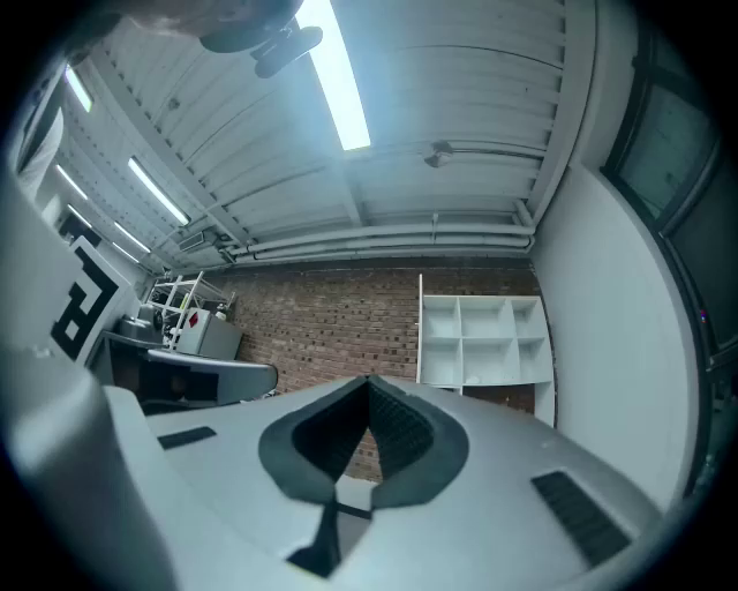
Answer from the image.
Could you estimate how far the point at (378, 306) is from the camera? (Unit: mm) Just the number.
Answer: 1681
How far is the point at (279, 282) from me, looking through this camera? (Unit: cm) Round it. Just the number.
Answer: 217
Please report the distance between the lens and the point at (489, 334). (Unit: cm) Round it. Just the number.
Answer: 124
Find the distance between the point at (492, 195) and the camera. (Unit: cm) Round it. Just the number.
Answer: 137
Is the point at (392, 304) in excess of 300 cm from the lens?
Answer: Nope.
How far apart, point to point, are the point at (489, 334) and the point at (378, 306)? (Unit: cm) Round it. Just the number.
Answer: 101
